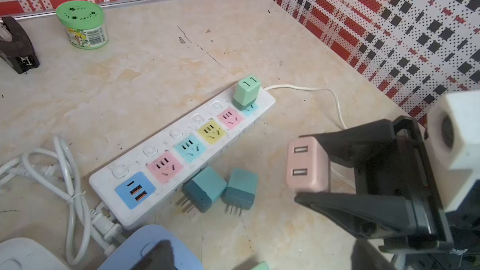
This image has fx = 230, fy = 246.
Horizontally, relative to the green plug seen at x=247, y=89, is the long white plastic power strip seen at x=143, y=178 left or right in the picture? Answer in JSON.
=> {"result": "left"}
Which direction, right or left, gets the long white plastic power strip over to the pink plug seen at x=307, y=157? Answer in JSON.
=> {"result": "right"}
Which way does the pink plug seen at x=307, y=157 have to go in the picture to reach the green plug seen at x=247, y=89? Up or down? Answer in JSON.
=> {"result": "up"}
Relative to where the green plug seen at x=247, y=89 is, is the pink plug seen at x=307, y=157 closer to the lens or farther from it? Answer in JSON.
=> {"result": "closer"}
